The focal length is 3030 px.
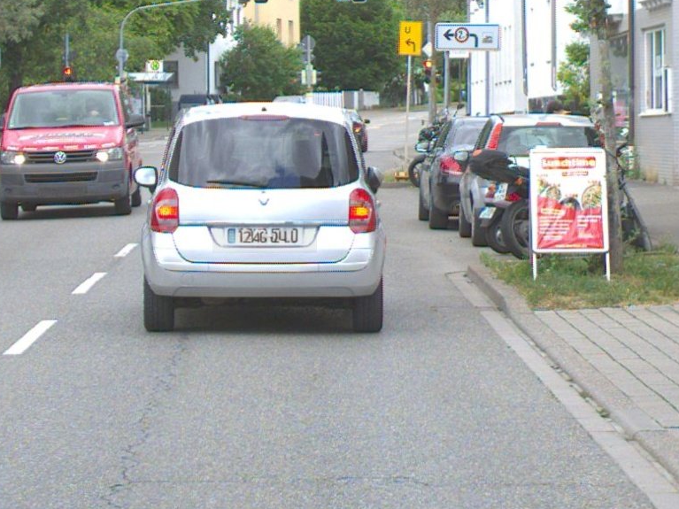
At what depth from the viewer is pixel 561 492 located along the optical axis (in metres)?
12.7

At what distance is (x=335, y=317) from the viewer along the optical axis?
20.6 meters

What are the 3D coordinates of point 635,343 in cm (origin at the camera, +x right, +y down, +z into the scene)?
(195, 58, 2005)

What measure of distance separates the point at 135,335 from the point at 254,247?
60.5 inches

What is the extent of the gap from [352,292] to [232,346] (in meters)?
0.94

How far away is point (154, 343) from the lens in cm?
2037

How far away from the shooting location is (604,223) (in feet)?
82.7

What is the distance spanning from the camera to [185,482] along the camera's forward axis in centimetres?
1271

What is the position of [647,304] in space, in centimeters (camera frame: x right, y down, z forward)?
(232, 37, 2290)

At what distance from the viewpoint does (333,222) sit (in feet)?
65.4

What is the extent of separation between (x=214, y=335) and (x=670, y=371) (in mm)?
4117

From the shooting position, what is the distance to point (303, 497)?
12.3 m

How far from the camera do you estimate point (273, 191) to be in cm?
1986

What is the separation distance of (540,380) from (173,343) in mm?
3484

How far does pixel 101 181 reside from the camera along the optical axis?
43221 millimetres

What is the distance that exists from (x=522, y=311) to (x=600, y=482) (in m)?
10.7

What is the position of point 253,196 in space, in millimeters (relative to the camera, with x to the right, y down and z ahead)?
(-565, -379, 19960)
